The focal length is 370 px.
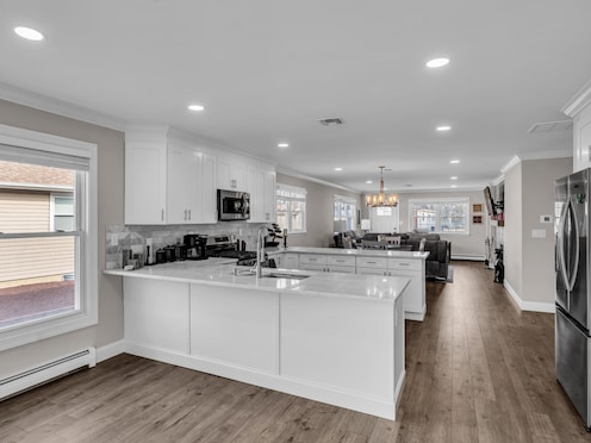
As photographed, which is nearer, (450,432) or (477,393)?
(450,432)

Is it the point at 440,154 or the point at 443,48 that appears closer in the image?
the point at 443,48

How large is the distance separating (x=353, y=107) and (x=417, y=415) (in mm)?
2553

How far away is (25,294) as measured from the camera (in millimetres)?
3064

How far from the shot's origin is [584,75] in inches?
110

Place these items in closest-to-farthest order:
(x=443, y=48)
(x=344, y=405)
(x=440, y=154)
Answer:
(x=443, y=48) → (x=344, y=405) → (x=440, y=154)

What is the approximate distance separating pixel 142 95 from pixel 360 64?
5.84 feet

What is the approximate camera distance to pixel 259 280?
128 inches

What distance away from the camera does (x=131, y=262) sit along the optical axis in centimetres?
382

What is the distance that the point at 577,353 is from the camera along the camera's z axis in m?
2.83

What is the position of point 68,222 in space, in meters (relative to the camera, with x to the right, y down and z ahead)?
(-2.15, 0.01, 3.39)

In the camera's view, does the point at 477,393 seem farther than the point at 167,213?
No

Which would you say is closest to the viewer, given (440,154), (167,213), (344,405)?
(344,405)

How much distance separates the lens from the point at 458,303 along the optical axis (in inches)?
255

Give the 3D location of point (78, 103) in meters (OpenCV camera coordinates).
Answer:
(-1.92, -1.04, 3.16)

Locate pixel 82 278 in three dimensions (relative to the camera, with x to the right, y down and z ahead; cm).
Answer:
(-207, 55, 349)

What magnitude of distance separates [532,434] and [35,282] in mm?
3972

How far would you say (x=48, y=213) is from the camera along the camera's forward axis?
127 inches

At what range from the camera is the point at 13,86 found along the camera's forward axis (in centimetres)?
273

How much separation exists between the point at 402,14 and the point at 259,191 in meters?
4.26

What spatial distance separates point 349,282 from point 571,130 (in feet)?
10.9

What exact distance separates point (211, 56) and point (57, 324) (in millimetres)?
2688

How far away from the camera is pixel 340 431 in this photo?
2.53 metres
